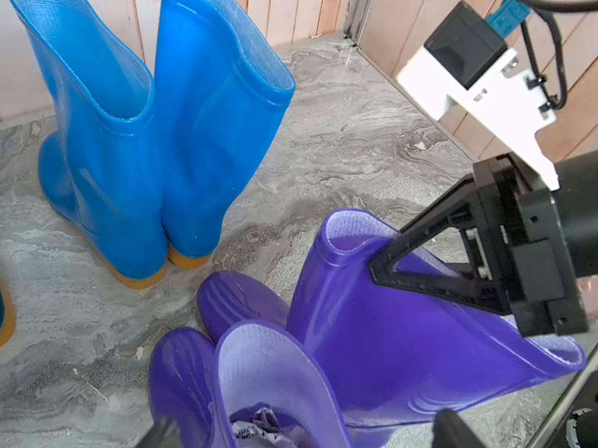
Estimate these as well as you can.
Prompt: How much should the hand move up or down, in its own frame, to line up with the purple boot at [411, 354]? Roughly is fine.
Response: down by 110 millimeters

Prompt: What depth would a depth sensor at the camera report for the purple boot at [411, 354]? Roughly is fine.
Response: 258 millimeters

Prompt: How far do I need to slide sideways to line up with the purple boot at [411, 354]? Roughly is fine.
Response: right by 69 millimeters

